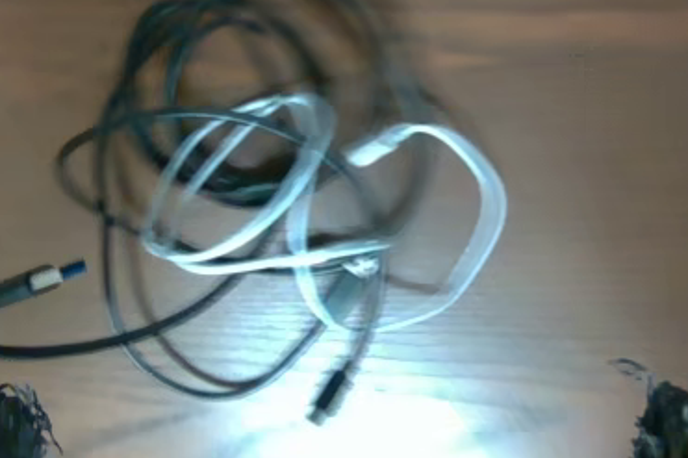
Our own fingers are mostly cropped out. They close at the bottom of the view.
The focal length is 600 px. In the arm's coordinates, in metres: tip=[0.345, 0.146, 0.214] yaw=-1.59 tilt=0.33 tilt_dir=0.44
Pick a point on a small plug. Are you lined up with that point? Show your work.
Small plug: at (30, 284)
Where the gripper would land: (390, 239)
Offset right in the picture ~ -0.207 m
Offset up in the picture ~ -0.032 m
Picture right, in the arm's axes = (cos(yaw), sin(yaw)) = (cos(-1.59), sin(-1.59)) = (-0.019, -1.000)
Picture up, in the arm's axes = (-sin(yaw), cos(yaw)) = (1.000, -0.019)
Move = offset right * picture right + offset up * picture up = -0.207 * (-0.019, -1.000) + (-0.032) * (1.000, -0.019) = (-0.028, 0.208) m
Target = tip + move = (0.345, 0.146) + (-0.028, 0.208) = (0.317, 0.354) m
Length of the move = sqrt((-0.028)**2 + 0.208**2) = 0.210 m
Lined up (within 0.02 m)? 0.210 >= 0.02, so no
